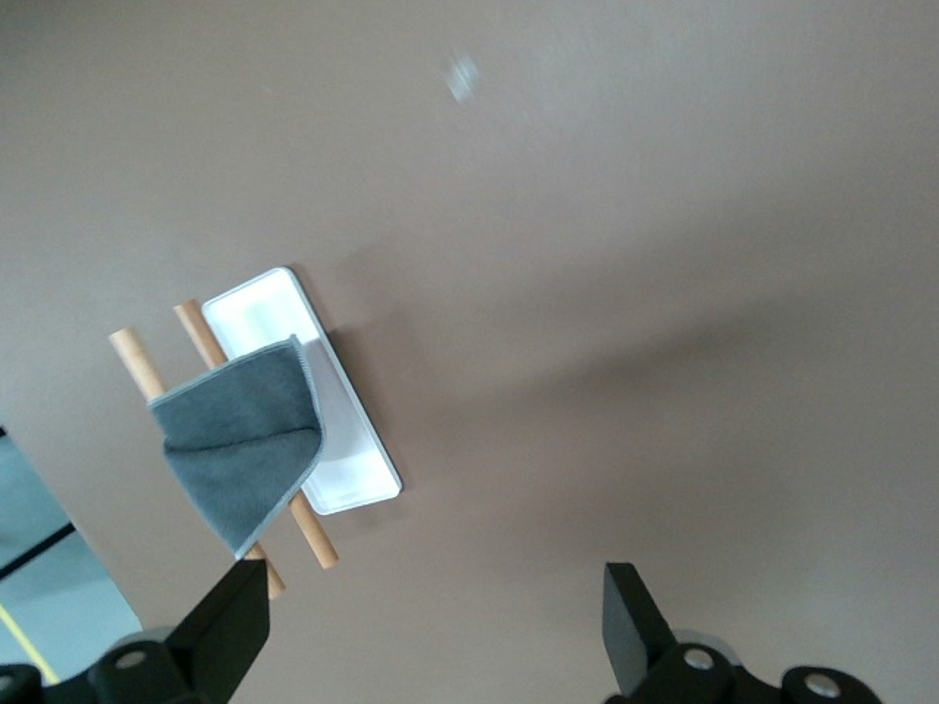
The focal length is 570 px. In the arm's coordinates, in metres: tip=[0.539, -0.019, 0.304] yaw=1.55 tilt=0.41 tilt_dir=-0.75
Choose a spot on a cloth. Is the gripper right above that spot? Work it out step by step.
Cloth: at (242, 429)
Spot straight below the gripper: (572, 288)
Error right in the image ≈ -0.234 m
Error up in the image ≈ -0.094 m
Image right, in the arm's axes = (cos(yaw), sin(yaw)) = (cos(1.55), sin(1.55)) = (0.021, 1.000)
Image up, in the arm's axes = (-sin(yaw), cos(yaw)) = (-1.000, 0.021)
Move = error right × image right + error up × image up = -0.234 × (0.021, 1.000) + (-0.094) × (-1.000, 0.021) = (0.089, -0.236) m
Goal = tip + move = (0.539, -0.019) + (0.089, -0.236) = (0.628, -0.255) m
Length of the move = √(0.089² + (-0.236)²) = 0.252 m
Lined up (within 0.02 m)? 0.252 ≥ 0.02, so no
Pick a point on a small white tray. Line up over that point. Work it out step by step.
Small white tray: at (269, 308)
Spot straight below the gripper: (572, 288)
Error right in the image ≈ -0.272 m
Error up in the image ≈ -0.033 m
Image right, in the arm's axes = (cos(yaw), sin(yaw)) = (cos(1.55), sin(1.55)) = (0.021, 1.000)
Image up, in the arm's axes = (-sin(yaw), cos(yaw)) = (-1.000, 0.021)
Move = error right × image right + error up × image up = -0.272 × (0.021, 1.000) + (-0.033) × (-1.000, 0.021) = (0.027, -0.273) m
Goal = tip + move = (0.539, -0.019) + (0.027, -0.273) = (0.566, -0.292) m
Length of the move = √(0.027² + (-0.273)²) = 0.274 m
Lined up before moving (within 0.02 m)? 0.274 ≥ 0.02, so no
